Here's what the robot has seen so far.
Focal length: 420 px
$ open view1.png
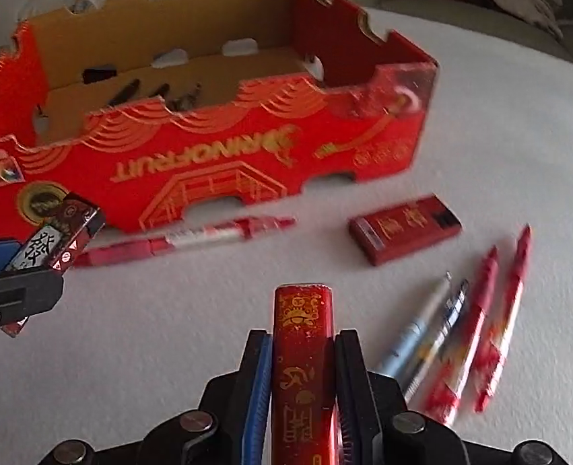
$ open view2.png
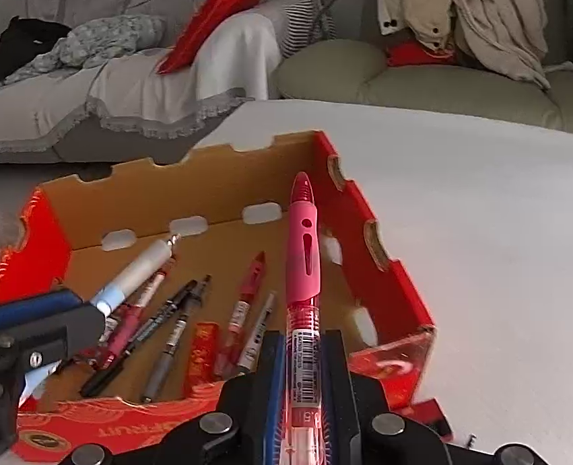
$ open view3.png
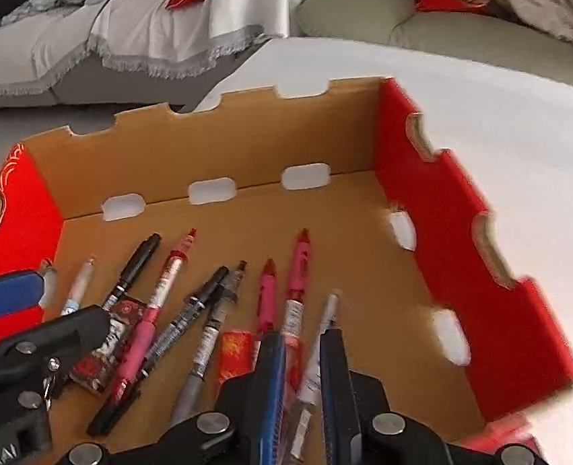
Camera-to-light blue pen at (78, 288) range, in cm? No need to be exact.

26 cm

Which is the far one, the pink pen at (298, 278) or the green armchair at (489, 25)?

the green armchair

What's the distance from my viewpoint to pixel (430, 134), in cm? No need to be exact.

37 cm

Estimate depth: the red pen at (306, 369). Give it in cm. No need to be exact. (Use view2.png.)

11 cm

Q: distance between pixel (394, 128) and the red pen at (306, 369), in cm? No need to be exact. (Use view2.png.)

51 cm

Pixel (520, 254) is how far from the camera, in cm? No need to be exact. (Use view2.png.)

35 cm

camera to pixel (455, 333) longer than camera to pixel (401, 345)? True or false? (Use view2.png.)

true

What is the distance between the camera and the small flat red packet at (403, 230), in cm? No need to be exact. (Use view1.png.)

24 cm

